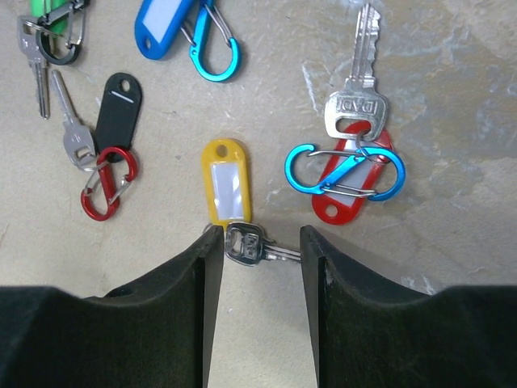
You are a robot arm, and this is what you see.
Which lies at a shorter distance from the camera: the silver key at (244, 245) or the bench at (452, 243)?
[A] the bench [B] the silver key
=> A
real length of the black tag at (118, 109)?
[A] 0.039 m [B] 0.014 m [C] 0.023 m
=> A
Which one is more distant from the lens: the blue clip at (343, 171) or the yellow tag at (224, 190)?
[A] the blue clip [B] the yellow tag
=> B
Need the farther of the red tag at (339, 212) and the red clip at (106, 186) from the camera.
[A] the red tag [B] the red clip
=> B
